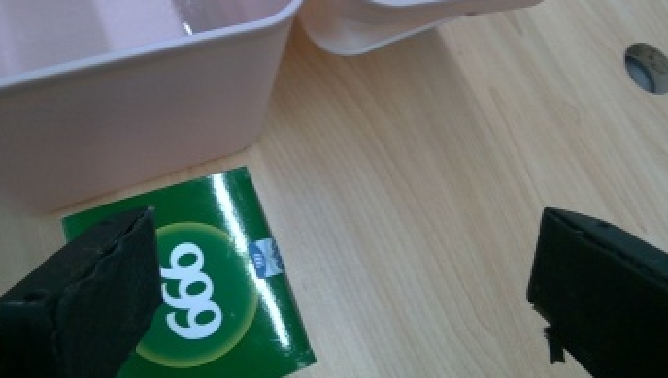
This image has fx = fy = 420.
the spot at pixel (496, 336) z-depth = 26.6 centimetres
distance between the spot at pixel (66, 8) and the spot at pixel (187, 154) = 13.3 centimetres
farther-by the spot at pixel (290, 136) vs the spot at pixel (164, 68) = 12.9 centimetres
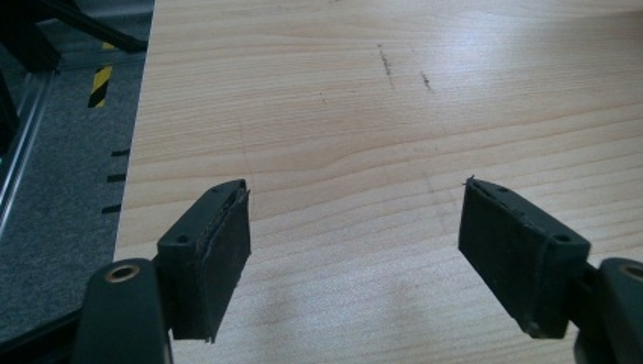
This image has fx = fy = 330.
the spot at pixel (422, 169) z-depth = 17.0 centimetres
distance between the spot at pixel (422, 169) and the spot at pixel (340, 229) = 5.5 centimetres
farther-by the spot at pixel (250, 299) vs the spot at pixel (220, 257) = 5.9 centimetres
